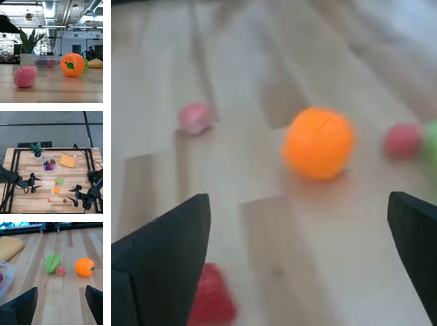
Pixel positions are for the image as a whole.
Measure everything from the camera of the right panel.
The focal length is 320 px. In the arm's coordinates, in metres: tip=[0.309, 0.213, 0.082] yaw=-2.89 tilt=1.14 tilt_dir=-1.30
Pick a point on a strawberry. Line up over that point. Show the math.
Strawberry: at (211, 297)
Spot straight below the gripper: (295, 309)
Offset right in the picture ≈ -0.043 m
Offset up in the picture ≈ 0.000 m
Picture right, in the arm's axes = (cos(yaw), sin(yaw)) = (cos(-2.89), sin(-2.89)) = (-0.969, -0.249)
Picture up, in the arm's axes = (-sin(yaw), cos(yaw)) = (0.249, -0.969)
Move = offset right * picture right + offset up * picture up = -0.043 * (-0.969, -0.249) + 0.000 * (0.249, -0.969) = (0.042, 0.011) m
Target = tip + move = (0.309, 0.213) + (0.042, 0.011) = (0.351, 0.224) m
Distance to move = sqrt(0.042^2 + 0.011^2) = 0.043 m
Lined up already (within 0.02 m)? 0.043 >= 0.02, so no
